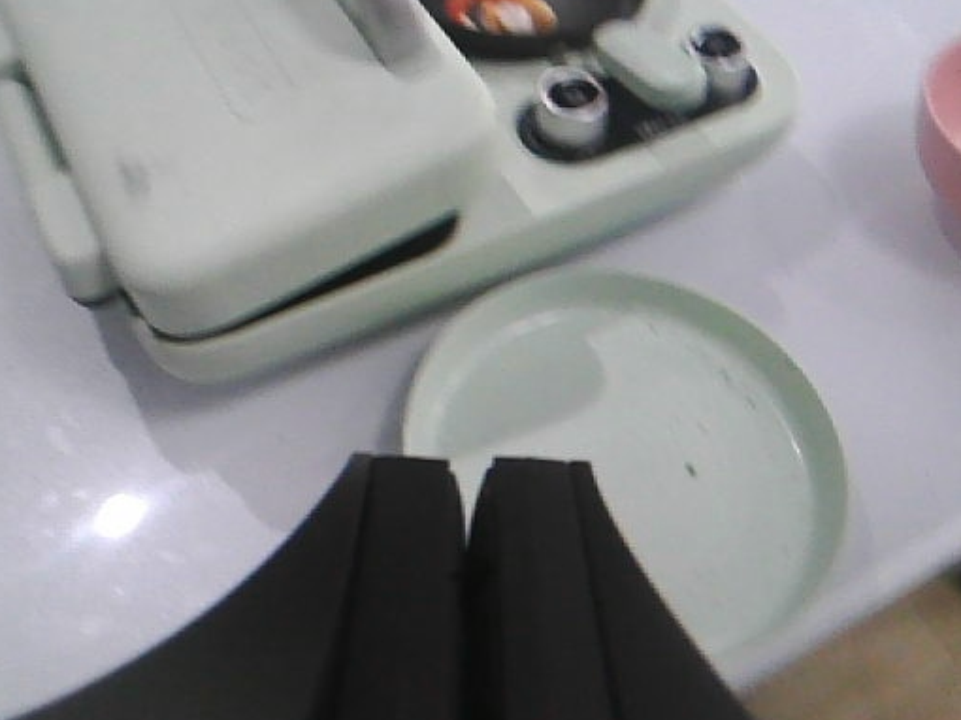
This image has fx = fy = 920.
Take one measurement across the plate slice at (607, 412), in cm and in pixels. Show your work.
True span ≈ 18.5 cm
Opposite edges: (456, 318), (833, 554)
Span in the image = √((833 − 456)² + (554 − 318)²) = 445 px
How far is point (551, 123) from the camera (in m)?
0.427
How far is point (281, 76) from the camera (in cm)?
38.2
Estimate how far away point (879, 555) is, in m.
0.386
